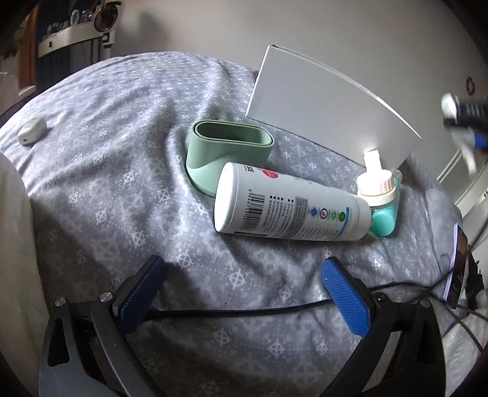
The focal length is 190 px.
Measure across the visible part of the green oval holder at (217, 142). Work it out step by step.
Actual size ≈ 5.9 cm
Edge pixels: (187, 154), (264, 165)
Size in the image = √((264 - 187)² + (165 - 154)²) = 78 px
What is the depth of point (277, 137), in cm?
21.7
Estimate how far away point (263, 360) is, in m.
0.079
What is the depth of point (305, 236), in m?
0.121
